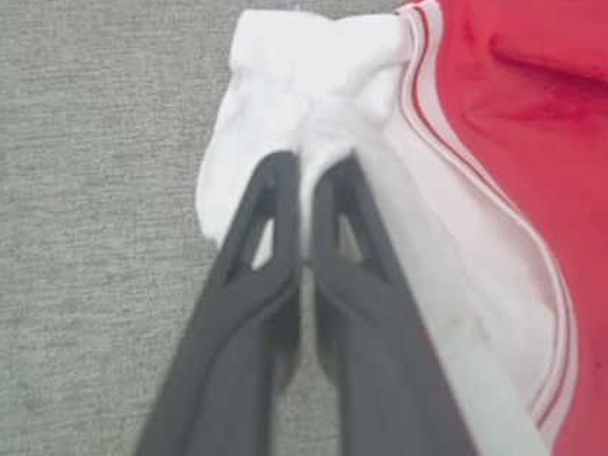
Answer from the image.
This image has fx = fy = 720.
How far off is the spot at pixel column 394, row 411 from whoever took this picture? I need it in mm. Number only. 70
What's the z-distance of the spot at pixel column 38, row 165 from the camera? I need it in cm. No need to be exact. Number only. 21
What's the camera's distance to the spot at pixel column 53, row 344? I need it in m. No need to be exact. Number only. 0.20
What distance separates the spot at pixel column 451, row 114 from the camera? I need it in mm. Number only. 215
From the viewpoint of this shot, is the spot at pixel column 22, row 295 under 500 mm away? Yes.
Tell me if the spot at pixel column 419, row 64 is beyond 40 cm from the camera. No.
